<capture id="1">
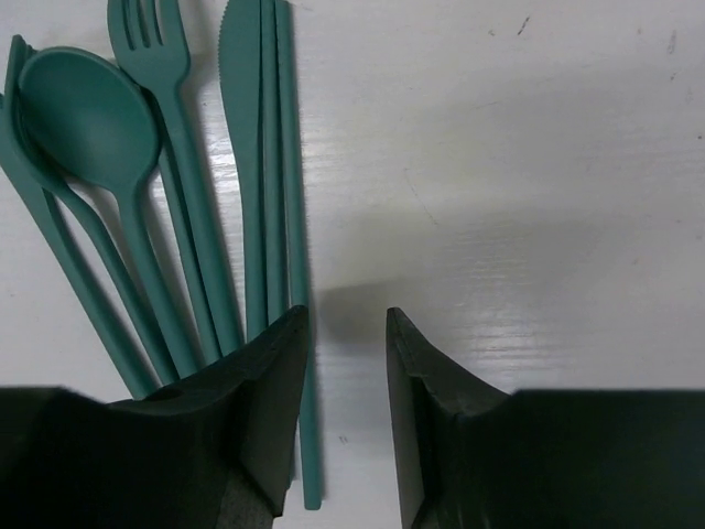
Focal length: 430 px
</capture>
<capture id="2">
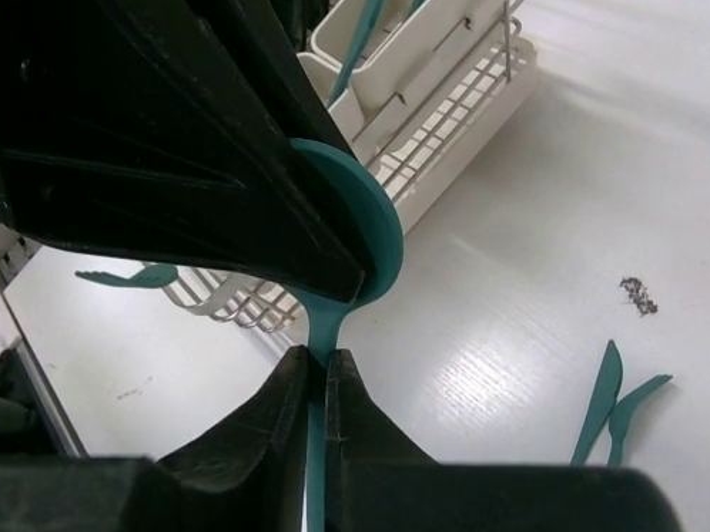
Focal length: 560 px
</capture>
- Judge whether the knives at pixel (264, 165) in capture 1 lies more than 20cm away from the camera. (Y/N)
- N
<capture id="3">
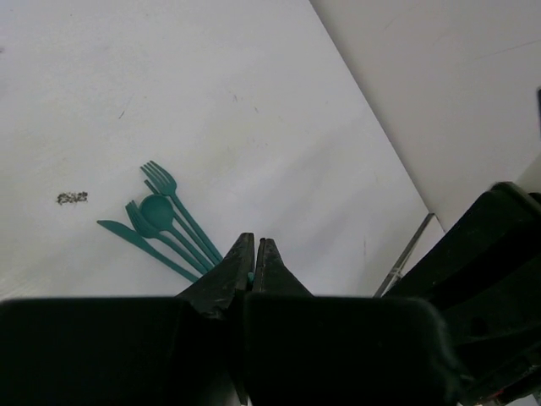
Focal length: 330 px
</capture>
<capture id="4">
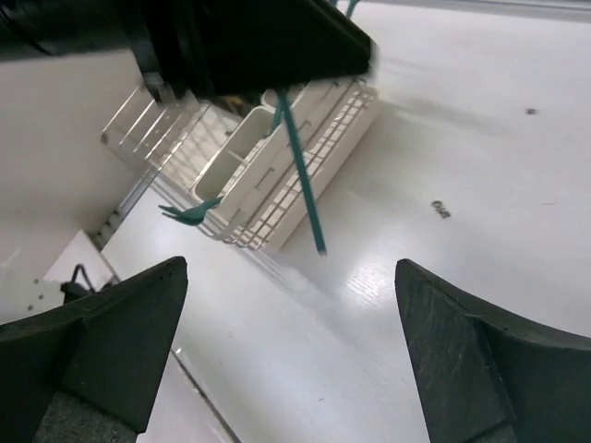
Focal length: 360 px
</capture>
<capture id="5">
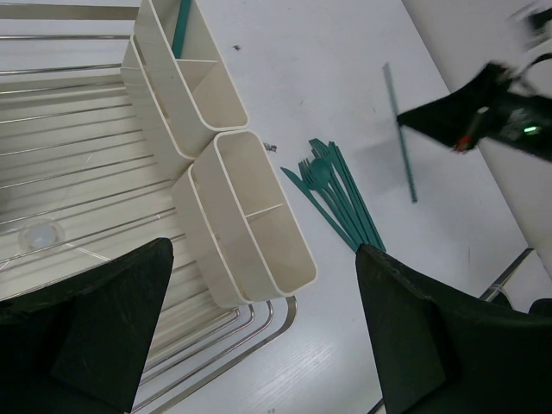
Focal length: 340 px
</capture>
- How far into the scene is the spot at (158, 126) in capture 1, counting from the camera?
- I'd say 14.3cm.
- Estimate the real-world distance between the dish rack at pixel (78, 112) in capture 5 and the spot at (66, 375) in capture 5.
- Around 35.8cm, point to point.
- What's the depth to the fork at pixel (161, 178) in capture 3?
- The fork at pixel (161, 178) in capture 3 sits about 40.1cm away.
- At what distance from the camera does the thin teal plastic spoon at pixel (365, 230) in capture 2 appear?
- Looks like 12.9cm.
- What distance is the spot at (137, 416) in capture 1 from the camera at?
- 4.1cm or so.
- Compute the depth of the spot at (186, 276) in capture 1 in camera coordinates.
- Looks like 15.7cm.
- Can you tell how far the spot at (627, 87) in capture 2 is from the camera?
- 42.7cm from the camera.
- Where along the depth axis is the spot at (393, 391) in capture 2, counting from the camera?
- 40.2cm, roughly.
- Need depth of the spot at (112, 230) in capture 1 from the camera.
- Approximately 15.8cm.
